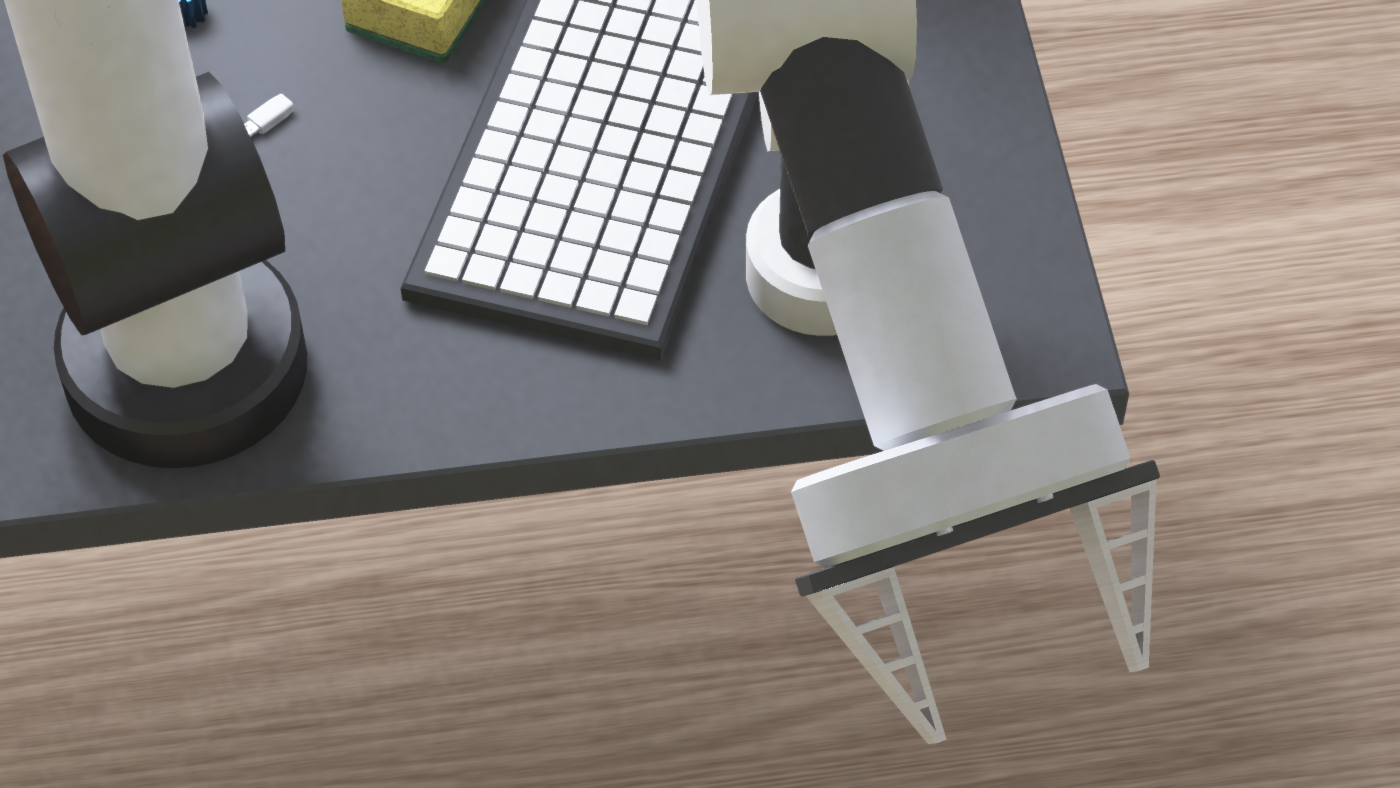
- the point at (787, 154) or the plug at (269, 115) farther away: The plug at (269, 115).
- depth at the point at (410, 47): 150 centimetres.
- nearest pick (the point at (45, 227), the point at (1095, 212)): The point at (45, 227).
- depth to the point at (873, 732): 209 centimetres.
- the point at (749, 273) camera depth: 140 centimetres.
